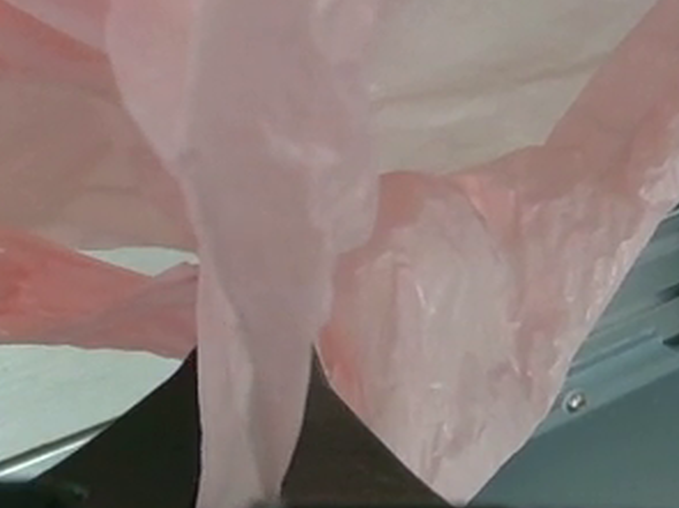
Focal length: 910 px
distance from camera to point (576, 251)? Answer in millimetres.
274 mm
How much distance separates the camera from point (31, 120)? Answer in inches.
8.9 in
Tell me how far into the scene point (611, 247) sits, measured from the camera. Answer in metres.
0.274 m
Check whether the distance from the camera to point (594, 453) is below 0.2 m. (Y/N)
N
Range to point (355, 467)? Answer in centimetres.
8.3 cm
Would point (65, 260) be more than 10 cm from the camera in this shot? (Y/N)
Y
